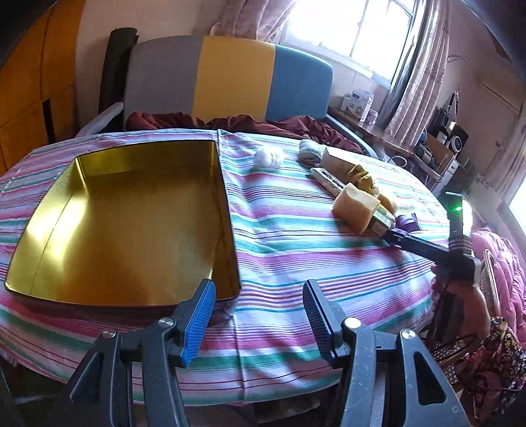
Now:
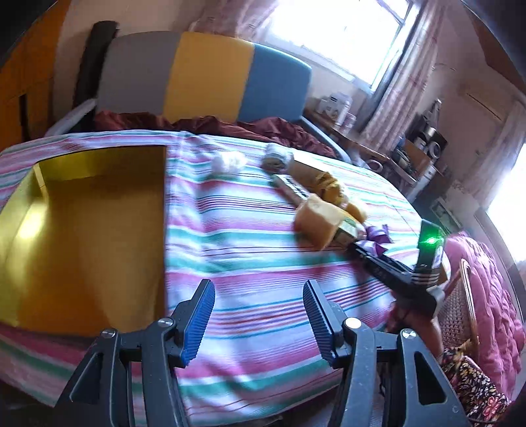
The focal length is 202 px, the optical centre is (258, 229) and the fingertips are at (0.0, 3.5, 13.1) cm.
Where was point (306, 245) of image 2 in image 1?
[346, 230]
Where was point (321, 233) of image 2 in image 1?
[359, 218]
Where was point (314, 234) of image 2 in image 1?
[353, 219]
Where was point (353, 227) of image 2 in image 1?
[384, 217]
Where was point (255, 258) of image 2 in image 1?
[303, 240]
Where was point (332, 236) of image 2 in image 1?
[368, 222]
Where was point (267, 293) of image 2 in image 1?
[316, 270]
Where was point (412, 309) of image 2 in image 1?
[451, 280]
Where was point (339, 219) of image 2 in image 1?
[374, 205]
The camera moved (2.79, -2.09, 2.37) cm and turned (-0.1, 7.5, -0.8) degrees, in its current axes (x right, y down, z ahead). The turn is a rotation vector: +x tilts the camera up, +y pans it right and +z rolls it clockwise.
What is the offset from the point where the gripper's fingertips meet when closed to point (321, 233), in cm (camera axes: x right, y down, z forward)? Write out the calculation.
Match in image 1: (359, 218)
Lens distortion: small
Without the rotation = (359, 218) rotated by (0.1, -7.5, 0.8) degrees = (328, 219)
Shift in y = 219 - 233 = -14 px
Pixels from centre = 219 - 229 = -10 px
Depth = (focal length · move down - pixels from centre · move ahead) / shift = (202 · (-2.09) - (-10) · 2.37) / (-14) = (-422.18 - (-23.7)) / (-14) = -398.48 / (-14) = 28.5 cm
Right of the camera ≈ 9.1 cm
Down from the camera ≈ 0.5 cm
From the fingertips = (right, down, depth) - fingertips = (9.1, 0.5, 28.5) - (0.0, 3.5, 13.1) = (9.1, -3.0, 15.4) cm
Between the fingers? no
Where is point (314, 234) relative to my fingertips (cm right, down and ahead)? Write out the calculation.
Match in image 1: (353, 219)
Lens distortion: small
Without the rotation = (353, 219) rotated by (0.1, -7.5, 0.8) degrees = (323, 220)
Shift in y = 220 - 234 = -14 px
Pixels from centre = 220 - 229 = -9 px
Depth = (focal length · move down - pixels from centre · move ahead) / shift = (202 · (-2.09) - (-9) · 2.37) / (-14) = (-422.18 - (-21.33)) / (-14) = -400.85 / (-14) = 28.6 cm
Right of the camera ≈ 8.2 cm
Down from the camera ≈ 0.6 cm
From the fingertips = (right, down, depth) - fingertips = (8.2, 0.6, 28.6) - (0.0, 3.5, 13.1) = (8.2, -2.9, 15.5) cm
Between the fingers? no
